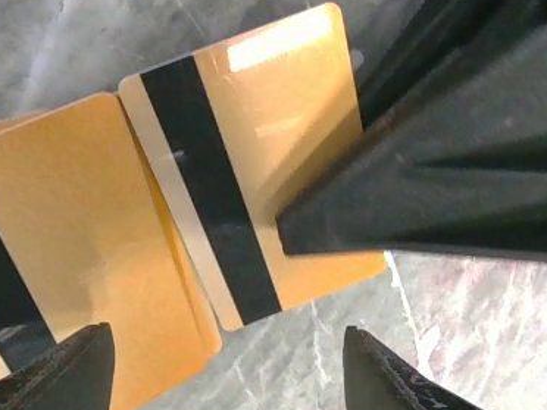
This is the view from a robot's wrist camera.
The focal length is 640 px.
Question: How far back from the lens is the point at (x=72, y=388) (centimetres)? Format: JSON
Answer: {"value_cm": 11.1}

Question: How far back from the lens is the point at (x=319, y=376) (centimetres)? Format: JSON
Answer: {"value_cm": 22.8}

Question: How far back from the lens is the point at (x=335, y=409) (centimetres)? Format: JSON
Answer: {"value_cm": 24.0}

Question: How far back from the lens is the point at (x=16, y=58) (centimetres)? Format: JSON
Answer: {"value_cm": 13.7}

